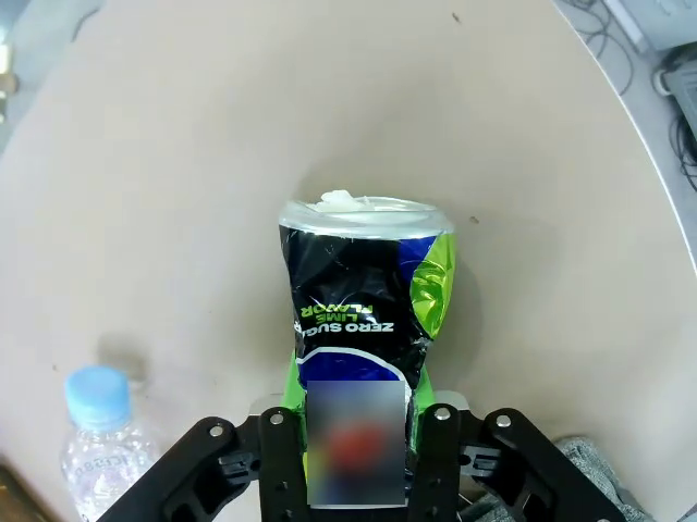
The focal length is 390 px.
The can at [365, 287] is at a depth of 11.1 cm.
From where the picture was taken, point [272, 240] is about 15.6 cm away.
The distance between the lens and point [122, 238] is 15.4 cm.
